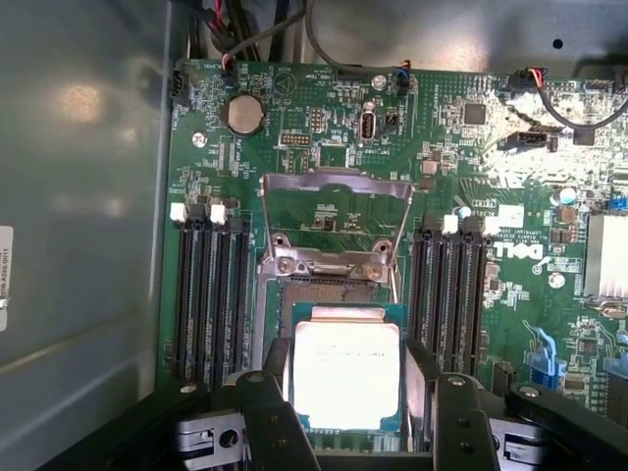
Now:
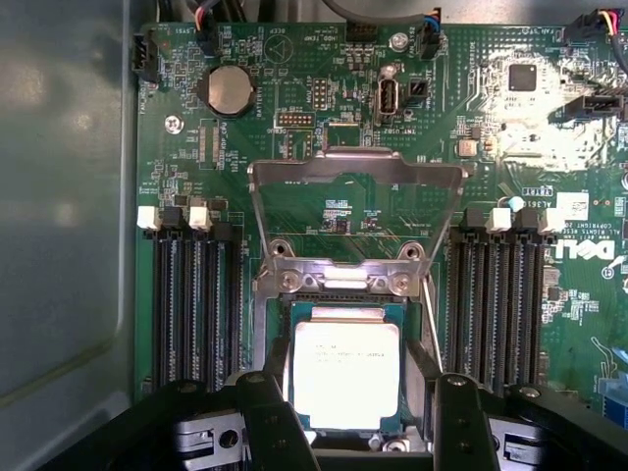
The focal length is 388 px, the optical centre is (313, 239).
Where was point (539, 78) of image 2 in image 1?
[487, 115]
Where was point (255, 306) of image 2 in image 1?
[258, 285]
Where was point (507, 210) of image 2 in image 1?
[455, 217]
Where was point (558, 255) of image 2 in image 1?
[499, 254]
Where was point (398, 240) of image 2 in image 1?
[373, 238]
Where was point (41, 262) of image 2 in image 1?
[105, 241]
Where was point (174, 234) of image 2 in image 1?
[197, 225]
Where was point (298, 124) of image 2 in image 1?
[298, 143]
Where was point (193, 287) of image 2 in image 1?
[210, 269]
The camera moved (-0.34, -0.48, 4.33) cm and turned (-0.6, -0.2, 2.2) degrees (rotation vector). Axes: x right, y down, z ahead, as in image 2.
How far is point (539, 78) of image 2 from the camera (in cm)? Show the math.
Same point in image 1: (487, 115)
Lens distortion: small
Without the rotation = (487, 115) rotated by (0.6, 0.2, -2.2) degrees = (484, 104)
Shift in x = 484 - 539 = -55 px
Pixels from centre = 484 - 313 = 171 px
Depth = (focal length * move right - pixels from centre * move ahead) / shift = (388 * (-0.34) - 171 * 4.33) / (-55) = (-131.92 - 740.43) / (-55) = -872.35 / (-55) = 15.9 cm
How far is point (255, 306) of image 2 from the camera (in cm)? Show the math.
Same point in image 1: (258, 285)
Lens distortion: small
Without the rotation = (258, 285) rotated by (0.6, 0.2, -2.2) degrees = (261, 283)
Shift in y = 283 - 306 = -23 px
Pixels from centre = 283 - 239 = 44 px
Depth = (focal length * move down - pixels from centre * move ahead) / shift = (388 * (-0.48) - 44 * 4.33) / (-23) = (-186.24 - 190.52) / (-23) = -376.76 / (-23) = 16.4 cm
